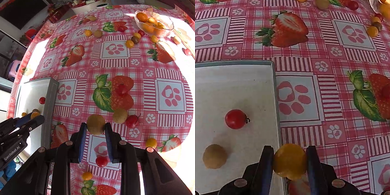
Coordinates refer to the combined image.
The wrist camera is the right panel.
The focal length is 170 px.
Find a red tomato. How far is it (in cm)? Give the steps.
Position in the image: (236, 119)
Endpoints: (226, 125), (244, 112)
Span in pixels = sqrt((244 - 226)^2 + (125 - 112)^2) = 22 px
Physical span: about 2.3 cm
Distance = focal length * physical span / span in pixels = 170 * 2.3 / 22 = 17.8 cm
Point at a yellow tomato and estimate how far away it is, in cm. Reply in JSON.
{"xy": [290, 161], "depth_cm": 10.9}
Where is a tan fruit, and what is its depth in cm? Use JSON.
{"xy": [214, 156], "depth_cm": 15.2}
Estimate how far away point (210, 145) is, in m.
0.157
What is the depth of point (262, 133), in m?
0.186
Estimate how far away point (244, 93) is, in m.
0.201
